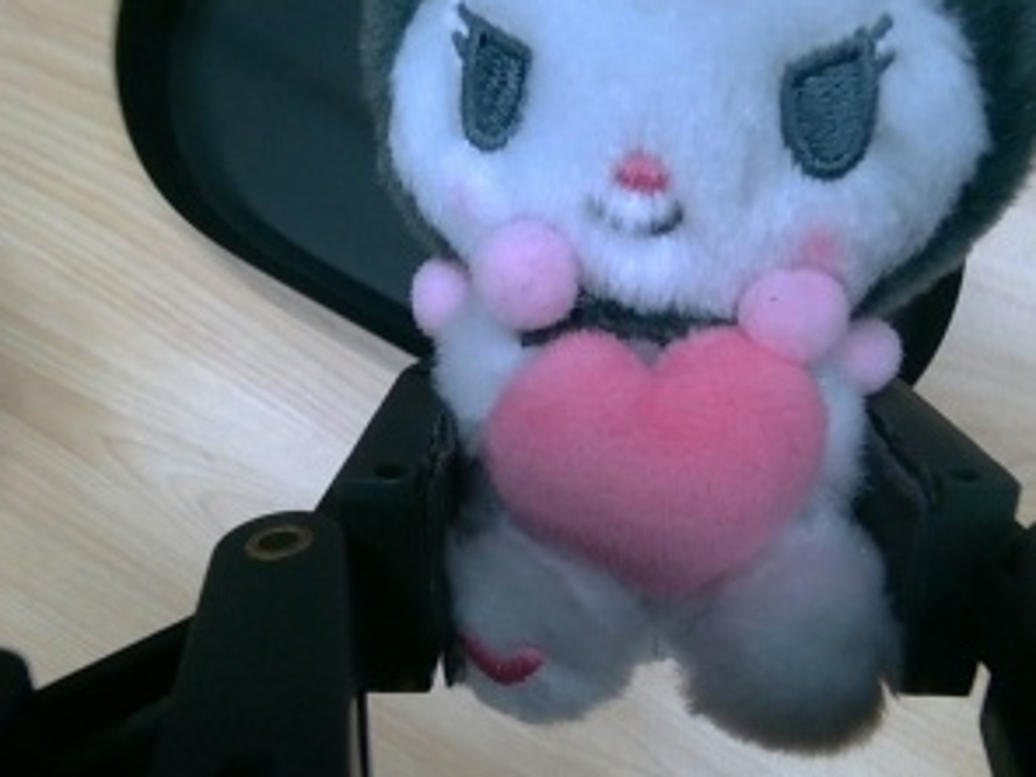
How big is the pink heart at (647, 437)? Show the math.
True span ≈ 3.0 cm
Edges: (523, 371), (789, 513)
Apparent span = √((789 - 523)² + (513 - 371)²) = 302 px
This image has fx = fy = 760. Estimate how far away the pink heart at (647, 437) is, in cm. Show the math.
Depth = focal length × true span / apparent span = 760 × 3.0 / 302 = 7.5 cm
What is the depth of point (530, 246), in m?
0.077
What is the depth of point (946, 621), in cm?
7.5
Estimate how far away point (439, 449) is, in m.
0.086
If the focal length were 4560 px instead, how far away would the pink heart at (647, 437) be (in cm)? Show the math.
Depth = focal length × true span / apparent span = 4560 × 3.0 / 302 = 45.3 cm
